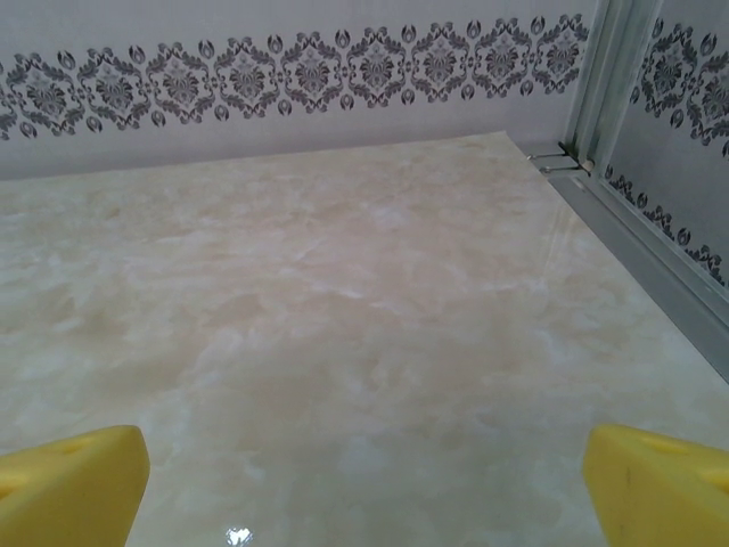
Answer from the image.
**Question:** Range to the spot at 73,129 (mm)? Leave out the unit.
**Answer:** 403

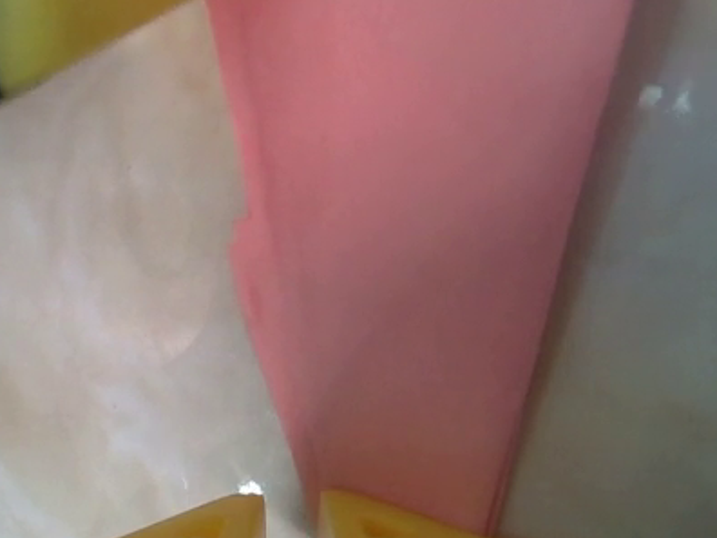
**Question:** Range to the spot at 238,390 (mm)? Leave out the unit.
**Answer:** 97

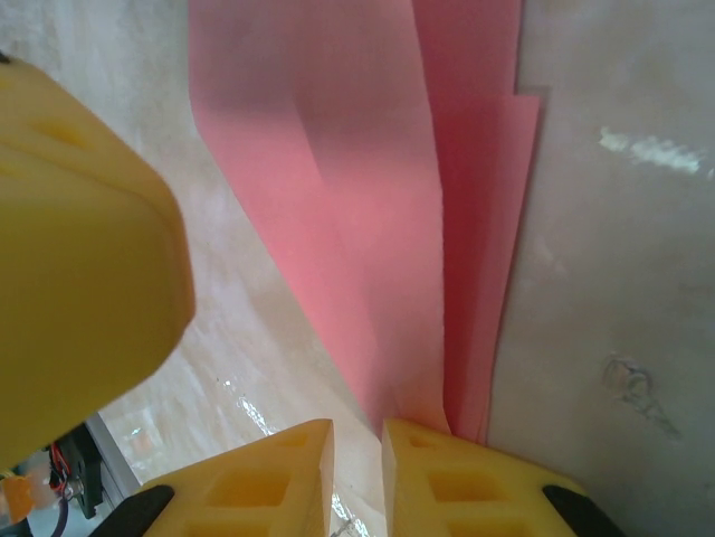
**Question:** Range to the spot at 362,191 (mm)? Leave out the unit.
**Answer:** 85

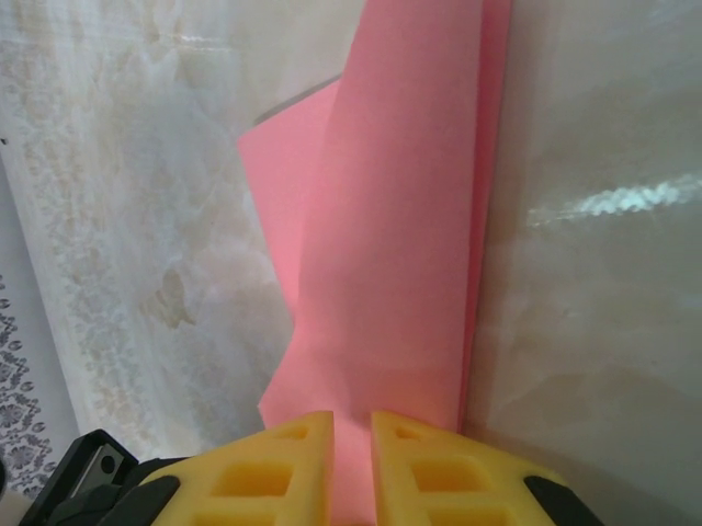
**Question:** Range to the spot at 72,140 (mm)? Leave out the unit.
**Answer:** 268

